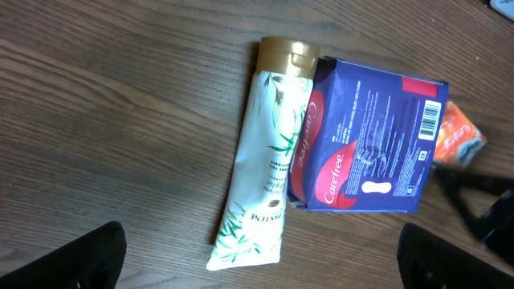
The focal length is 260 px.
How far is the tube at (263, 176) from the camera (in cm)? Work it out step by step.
Physical span ≈ 20.1 cm
Edge pixels: (242, 266), (296, 41)
Span in the image = √((296 − 242)² + (266 − 41)²) = 231 px
Depth = focal length × physical span ÷ span in the image = 260 × 20.1 ÷ 231 = 22.6 cm
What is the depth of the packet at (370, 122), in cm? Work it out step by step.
Physical span ≈ 11.8 cm
Edge pixels: (350, 211), (383, 70)
Span in the image = √((383 − 350)² + (211 − 70)²) = 145 px
Depth = focal length × physical span ÷ span in the image = 260 × 11.8 ÷ 145 = 21.2 cm
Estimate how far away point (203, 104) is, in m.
0.227
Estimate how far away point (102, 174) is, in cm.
22.0
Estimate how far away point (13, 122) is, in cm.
19.7
